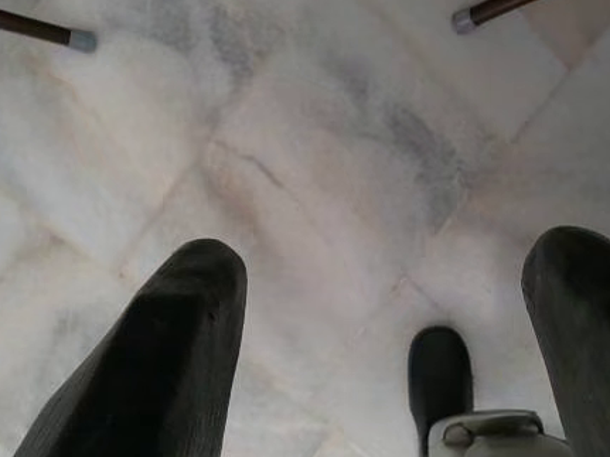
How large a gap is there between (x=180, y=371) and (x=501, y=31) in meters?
0.660

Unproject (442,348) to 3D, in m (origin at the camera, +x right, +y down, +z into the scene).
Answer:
(0.151, 0.132, 0.616)

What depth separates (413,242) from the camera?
0.638m

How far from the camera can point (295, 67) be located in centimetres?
66.7

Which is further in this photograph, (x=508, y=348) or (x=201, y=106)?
(x=201, y=106)

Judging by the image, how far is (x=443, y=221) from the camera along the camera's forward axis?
0.634 meters

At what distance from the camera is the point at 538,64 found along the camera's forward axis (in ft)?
2.051

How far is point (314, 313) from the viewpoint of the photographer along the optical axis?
2.132 ft

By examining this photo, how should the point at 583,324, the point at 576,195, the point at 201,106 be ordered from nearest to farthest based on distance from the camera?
the point at 583,324, the point at 576,195, the point at 201,106

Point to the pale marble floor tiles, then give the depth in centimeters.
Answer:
(314, 135), 66.0 centimeters

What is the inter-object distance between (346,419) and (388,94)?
371 mm

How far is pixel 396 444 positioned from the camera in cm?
62.9

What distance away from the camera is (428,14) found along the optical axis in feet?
2.120

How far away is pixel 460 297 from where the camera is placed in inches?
24.68

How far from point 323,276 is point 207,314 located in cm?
57.7

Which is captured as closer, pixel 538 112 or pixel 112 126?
pixel 538 112

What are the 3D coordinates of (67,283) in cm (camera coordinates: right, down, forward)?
(-28.0, 6.6, 69.7)

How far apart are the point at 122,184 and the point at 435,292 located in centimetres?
38.5
